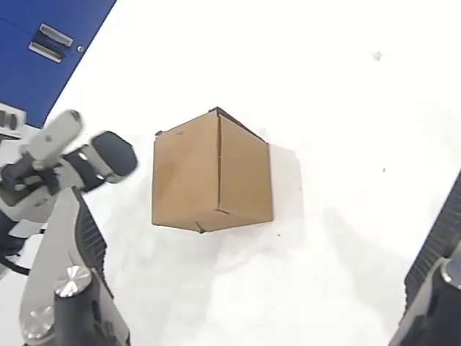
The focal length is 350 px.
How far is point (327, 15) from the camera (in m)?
0.357
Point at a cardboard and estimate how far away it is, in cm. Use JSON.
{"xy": [209, 164], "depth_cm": 28.7}
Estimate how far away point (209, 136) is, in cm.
29.3
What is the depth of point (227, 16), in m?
0.442
